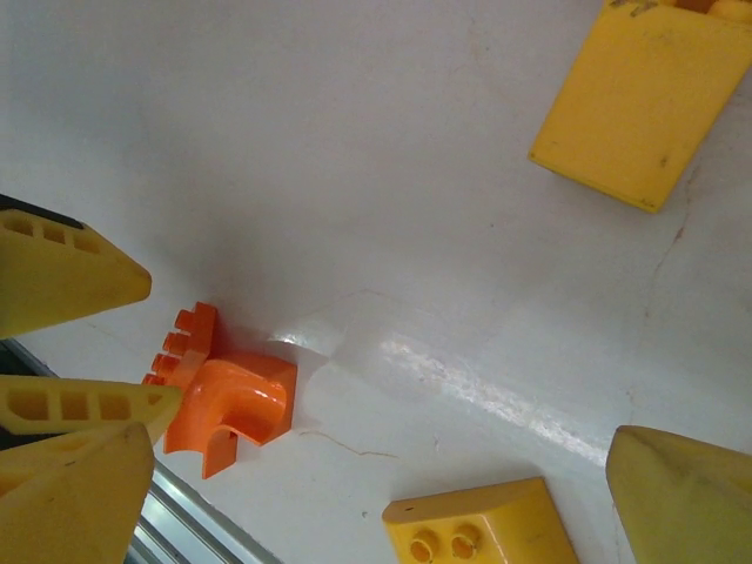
Q: To aim straight at the yellow block at pixel [656, 71], how far up or down in the gripper's frame should the gripper travel? No need to be exact.
A: up 7 cm
Q: Along the viewing direction, how far away is the yellow block at pixel [656, 71]? No need to be exact.
A: approx. 10 cm
Q: Is the gripper more to the left than the yellow block at pixel [656, 71] is? Answer yes or no.
A: yes
